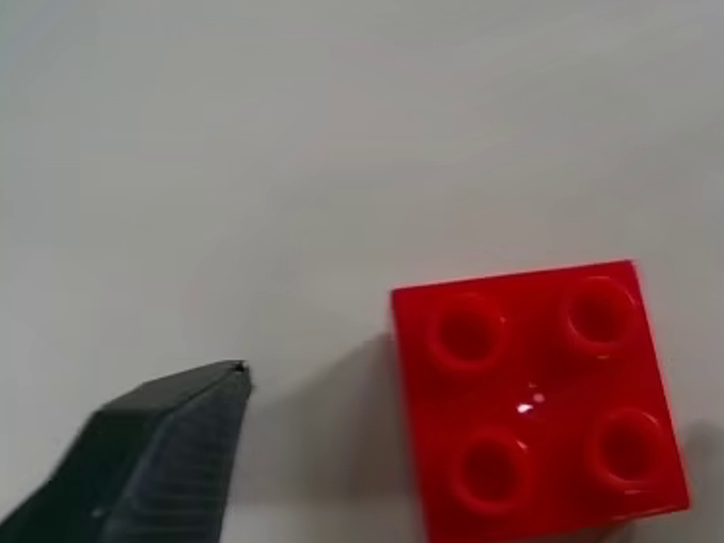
The red block located at <538, 409> is roughly 31 mm across.
From the lens, the red block located at <538, 409> is about 91 mm away.
